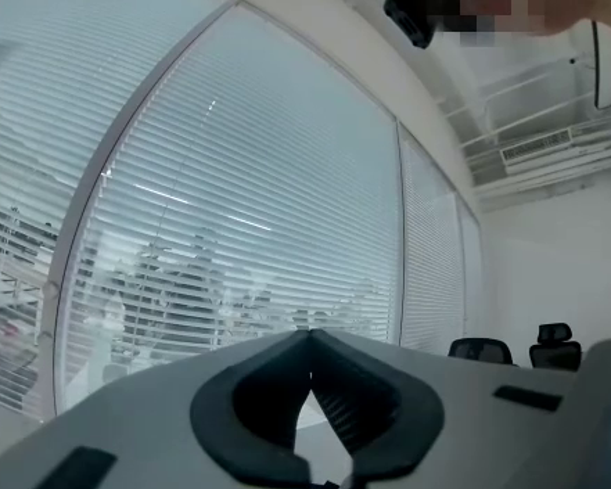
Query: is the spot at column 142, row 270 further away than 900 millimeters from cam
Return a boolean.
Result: False
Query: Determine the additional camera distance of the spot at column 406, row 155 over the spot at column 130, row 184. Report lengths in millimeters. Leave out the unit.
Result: 763
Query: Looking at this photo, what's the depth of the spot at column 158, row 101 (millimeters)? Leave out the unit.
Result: 412
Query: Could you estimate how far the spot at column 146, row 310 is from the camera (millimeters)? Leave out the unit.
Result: 369
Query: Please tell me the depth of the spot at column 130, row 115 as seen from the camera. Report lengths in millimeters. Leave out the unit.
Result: 365
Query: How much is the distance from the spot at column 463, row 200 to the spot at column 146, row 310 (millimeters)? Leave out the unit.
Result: 2638
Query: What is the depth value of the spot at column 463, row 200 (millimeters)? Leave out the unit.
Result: 1912
